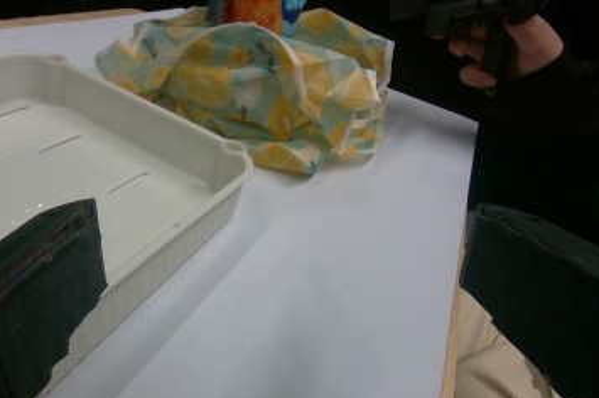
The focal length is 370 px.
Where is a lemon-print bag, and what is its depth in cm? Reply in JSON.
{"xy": [286, 95], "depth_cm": 27.1}
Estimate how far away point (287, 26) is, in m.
0.348
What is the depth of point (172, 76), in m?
0.277
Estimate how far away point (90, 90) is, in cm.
27.0
